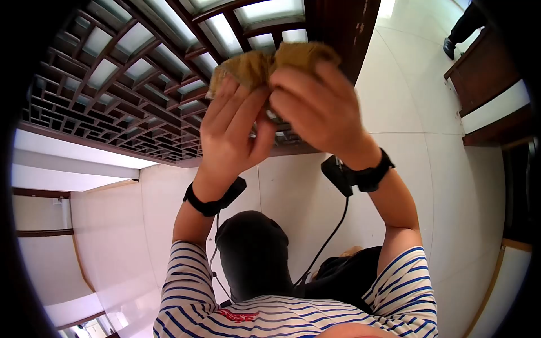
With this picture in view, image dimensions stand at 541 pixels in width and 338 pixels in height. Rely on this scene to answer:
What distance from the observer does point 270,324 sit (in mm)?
169

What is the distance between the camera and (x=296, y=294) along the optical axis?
0.437 metres

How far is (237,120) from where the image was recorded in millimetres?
154

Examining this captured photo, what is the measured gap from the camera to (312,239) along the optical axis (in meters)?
0.682

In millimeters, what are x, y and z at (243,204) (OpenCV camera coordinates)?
(-138, 99, 724)

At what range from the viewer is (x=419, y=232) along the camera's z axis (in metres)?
0.225

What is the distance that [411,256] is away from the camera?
19.0cm

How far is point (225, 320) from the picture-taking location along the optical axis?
16.9cm

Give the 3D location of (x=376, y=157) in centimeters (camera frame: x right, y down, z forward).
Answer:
(13.0, -3.1, 19.7)

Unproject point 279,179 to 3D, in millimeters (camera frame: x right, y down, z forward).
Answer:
(15, -8, 701)

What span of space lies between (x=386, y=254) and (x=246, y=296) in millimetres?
310

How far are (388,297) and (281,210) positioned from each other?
0.551 m

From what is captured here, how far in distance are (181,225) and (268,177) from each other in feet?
1.529

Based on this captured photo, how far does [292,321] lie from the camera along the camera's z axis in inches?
6.85

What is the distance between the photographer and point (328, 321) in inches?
7.15
